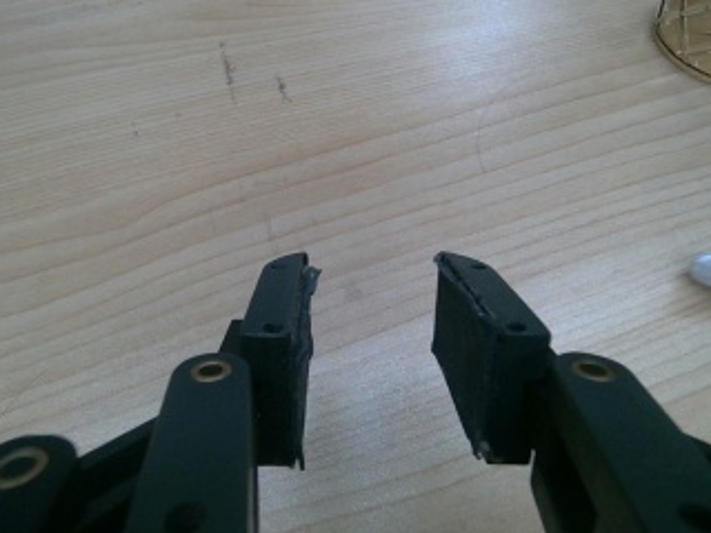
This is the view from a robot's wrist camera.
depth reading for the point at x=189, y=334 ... 14.9 cm
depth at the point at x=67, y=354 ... 14.5 cm
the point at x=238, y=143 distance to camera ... 18.6 cm
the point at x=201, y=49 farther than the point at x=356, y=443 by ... 7.9 cm
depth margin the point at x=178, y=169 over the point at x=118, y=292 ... 2.4 cm
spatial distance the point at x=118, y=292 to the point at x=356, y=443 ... 9.1 cm
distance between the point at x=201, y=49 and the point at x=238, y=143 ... 6.1 cm
